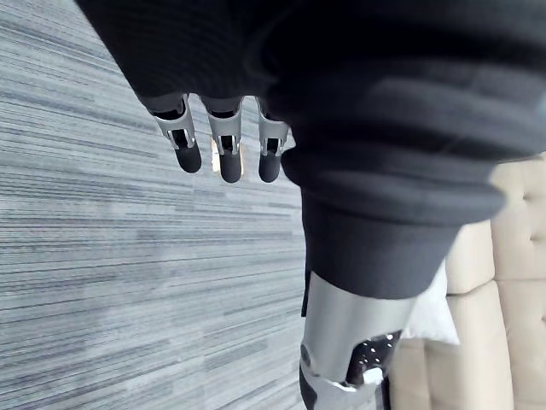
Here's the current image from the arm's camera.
The camera sees the spot at (470, 294) at a depth of 949 mm.
Looking at the spot at (29, 182) and the spot at (95, 150), the camera sits closer to the spot at (29, 182).
Compared with the spot at (130, 319), the spot at (278, 334) is farther from the lens by 258 mm.
From where the picture was taken, the spot at (263, 251) is about 775 mm away.
Relative to the camera, the spot at (382, 357) sits at a depth of 75 mm.
